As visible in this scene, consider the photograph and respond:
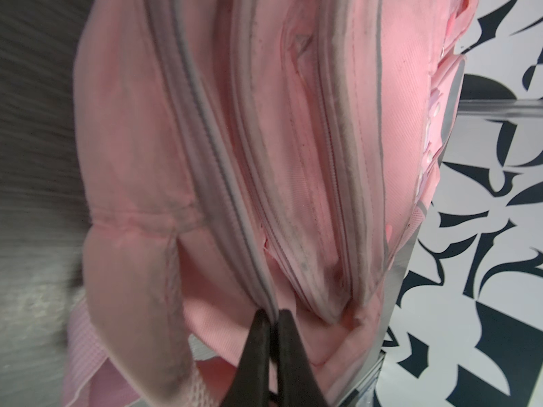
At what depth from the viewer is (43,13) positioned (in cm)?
8.0

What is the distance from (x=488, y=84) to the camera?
1.823 feet

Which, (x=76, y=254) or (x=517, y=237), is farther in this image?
(x=517, y=237)

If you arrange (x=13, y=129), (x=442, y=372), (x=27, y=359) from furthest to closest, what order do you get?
(x=442, y=372) → (x=27, y=359) → (x=13, y=129)

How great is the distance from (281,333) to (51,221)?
0.344 ft

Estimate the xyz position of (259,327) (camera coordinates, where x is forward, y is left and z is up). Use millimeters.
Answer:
(81, 4, -41)

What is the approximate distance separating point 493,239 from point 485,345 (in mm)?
251

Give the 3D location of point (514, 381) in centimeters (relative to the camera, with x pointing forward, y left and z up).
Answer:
(55.2, -57.0, -39.1)

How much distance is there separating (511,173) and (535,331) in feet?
1.165

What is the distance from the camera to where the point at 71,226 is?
102 millimetres

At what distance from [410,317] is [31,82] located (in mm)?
876

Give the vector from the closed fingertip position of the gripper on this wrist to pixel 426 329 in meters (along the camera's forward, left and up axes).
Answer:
(0.576, -0.447, -0.293)

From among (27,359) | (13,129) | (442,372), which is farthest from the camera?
(442,372)

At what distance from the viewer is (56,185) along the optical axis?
9.5cm

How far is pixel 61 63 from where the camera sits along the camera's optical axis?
0.086 meters

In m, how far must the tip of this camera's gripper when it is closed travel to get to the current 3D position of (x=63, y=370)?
0.108

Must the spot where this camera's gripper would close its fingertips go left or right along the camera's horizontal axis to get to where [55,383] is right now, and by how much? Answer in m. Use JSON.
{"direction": "left", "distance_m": 0.105}

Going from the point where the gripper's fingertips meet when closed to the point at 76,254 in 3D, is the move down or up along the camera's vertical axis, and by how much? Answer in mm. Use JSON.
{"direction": "up", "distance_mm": 25}

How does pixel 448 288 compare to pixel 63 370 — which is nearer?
pixel 63 370

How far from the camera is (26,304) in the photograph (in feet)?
0.323

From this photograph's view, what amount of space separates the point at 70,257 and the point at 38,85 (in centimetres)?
6.8

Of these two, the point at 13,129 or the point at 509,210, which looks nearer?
the point at 13,129

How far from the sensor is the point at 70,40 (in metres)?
0.086

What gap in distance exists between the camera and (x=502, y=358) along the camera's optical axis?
1.865 ft

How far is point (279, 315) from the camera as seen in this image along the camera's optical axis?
8.8cm

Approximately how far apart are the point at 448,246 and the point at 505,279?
129 mm

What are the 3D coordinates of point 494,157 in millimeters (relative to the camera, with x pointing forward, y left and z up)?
(615, -601, 116)
